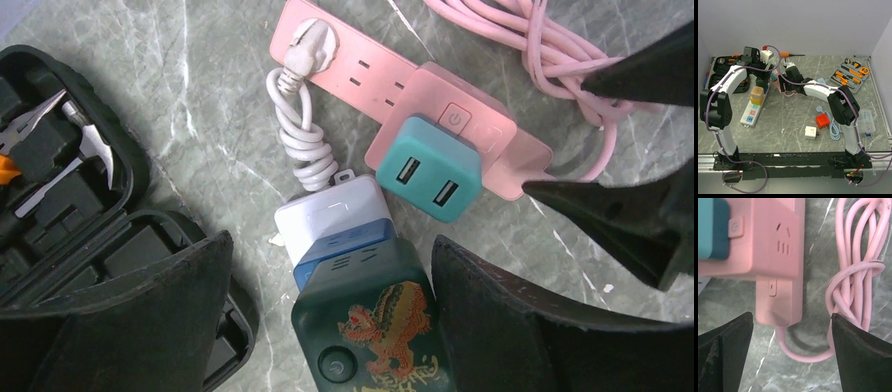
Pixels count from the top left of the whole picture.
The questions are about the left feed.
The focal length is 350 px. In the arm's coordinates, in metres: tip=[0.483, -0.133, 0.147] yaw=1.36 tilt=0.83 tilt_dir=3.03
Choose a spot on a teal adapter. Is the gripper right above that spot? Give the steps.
Teal adapter: at (430, 168)
Spot straight below the gripper: (352, 214)
Error right in the picture ≈ 0.041 m
Error up in the picture ≈ 0.030 m
Picture right, in the arm's axes = (cos(yaw), sin(yaw)) = (cos(1.36), sin(1.36)) = (0.209, 0.978)
Picture up, in the arm's axes = (-sin(yaw), cos(yaw)) = (-0.978, 0.209)
Move = error right × picture right + error up × picture up = 0.041 × (0.209, 0.978) + 0.030 × (-0.978, 0.209) = (-0.021, 0.046) m
Target = tip + move = (0.483, -0.133) + (-0.021, 0.046) = (0.462, -0.087) m
Length of the move = √((-0.021)² + 0.046²) = 0.051 m
Lined up (within 0.02 m)? 0.051 ≥ 0.02, so no
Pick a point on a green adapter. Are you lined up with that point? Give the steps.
Green adapter: at (368, 327)
Spot straight below the gripper: (352, 214)
Error right in the picture ≈ 0.017 m
Error up in the picture ≈ -0.030 m
Picture right, in the arm's axes = (cos(yaw), sin(yaw)) = (cos(1.36), sin(1.36)) = (0.209, 0.978)
Picture up, in the arm's axes = (-sin(yaw), cos(yaw)) = (-0.978, 0.209)
Move = error right × picture right + error up × picture up = 0.017 × (0.209, 0.978) + (-0.030) × (-0.978, 0.209) = (0.033, 0.010) m
Target = tip + move = (0.483, -0.133) + (0.033, 0.010) = (0.516, -0.123) m
Length of the move = √(0.033² + 0.010²) = 0.034 m
Lined up (within 0.02 m)? 0.034 ≥ 0.02, so no
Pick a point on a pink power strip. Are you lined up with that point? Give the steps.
Pink power strip: at (360, 69)
Spot straight below the gripper: (352, 214)
Error right in the picture ≈ 0.005 m
Error up in the picture ≈ 0.097 m
Picture right, in the arm's axes = (cos(yaw), sin(yaw)) = (cos(1.36), sin(1.36)) = (0.209, 0.978)
Picture up, in the arm's axes = (-sin(yaw), cos(yaw)) = (-0.978, 0.209)
Move = error right × picture right + error up × picture up = 0.005 × (0.209, 0.978) + 0.097 × (-0.978, 0.209) = (-0.094, 0.025) m
Target = tip + move = (0.483, -0.133) + (-0.094, 0.025) = (0.389, -0.108) m
Length of the move = √((-0.094)² + 0.025²) = 0.097 m
Lined up (within 0.02 m)? 0.097 ≥ 0.02, so no
